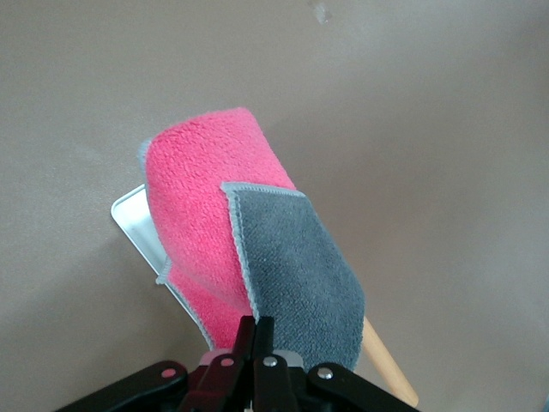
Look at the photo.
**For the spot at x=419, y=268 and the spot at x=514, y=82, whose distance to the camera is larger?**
The spot at x=514, y=82 is farther.

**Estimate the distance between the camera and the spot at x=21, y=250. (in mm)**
Its depth is about 225 millimetres.

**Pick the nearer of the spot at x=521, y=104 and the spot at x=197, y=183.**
The spot at x=197, y=183, it seems.

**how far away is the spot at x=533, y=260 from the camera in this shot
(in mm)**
Approximately 523 millimetres.

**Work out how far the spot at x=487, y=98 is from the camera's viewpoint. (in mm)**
Close to 517 millimetres.

